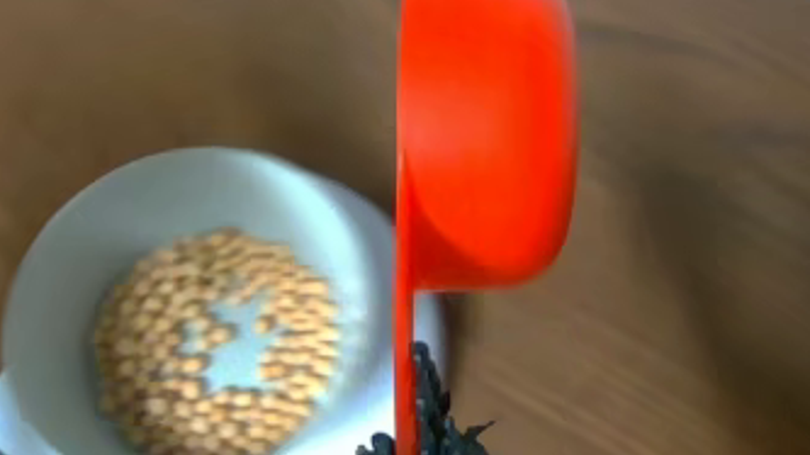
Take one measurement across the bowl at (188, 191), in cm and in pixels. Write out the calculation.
Real size ≈ 12.1 cm
Opposite edges: (20, 407), (358, 229)
Apparent size = sqrt((358 - 20)^2 + (407 - 229)^2) = 382 px
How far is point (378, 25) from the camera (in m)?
0.411
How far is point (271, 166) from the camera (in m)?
0.276
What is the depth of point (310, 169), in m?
0.375
